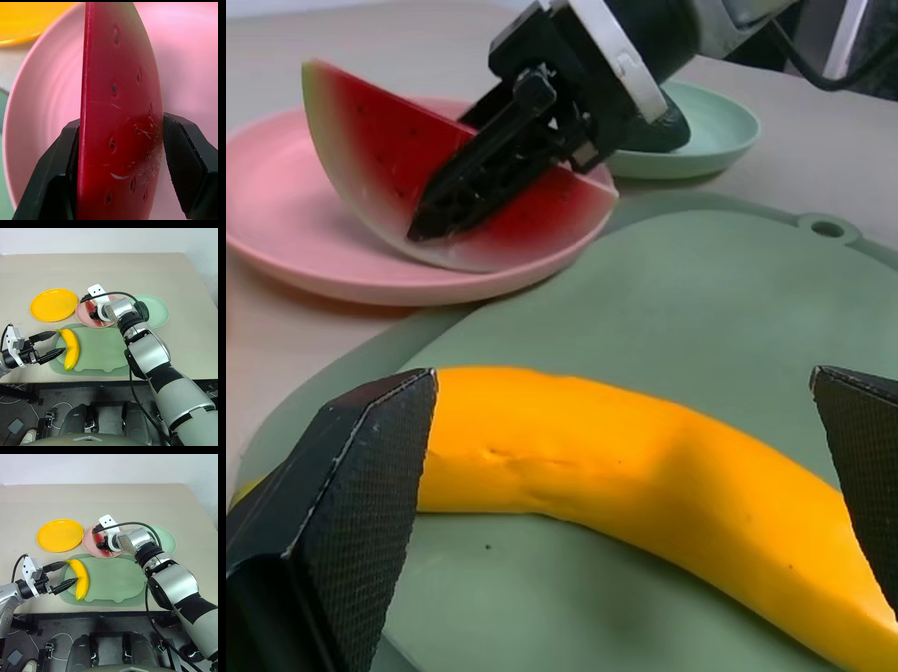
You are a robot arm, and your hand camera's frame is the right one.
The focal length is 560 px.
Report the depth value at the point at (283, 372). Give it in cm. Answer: 20.3 cm
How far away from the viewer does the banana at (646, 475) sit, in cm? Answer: 14.1 cm
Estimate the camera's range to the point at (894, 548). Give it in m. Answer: 0.076 m
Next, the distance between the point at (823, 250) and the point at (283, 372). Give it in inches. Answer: 10.6 in
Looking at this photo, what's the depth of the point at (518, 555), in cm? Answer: 14.9 cm
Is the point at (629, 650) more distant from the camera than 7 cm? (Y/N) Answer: Y
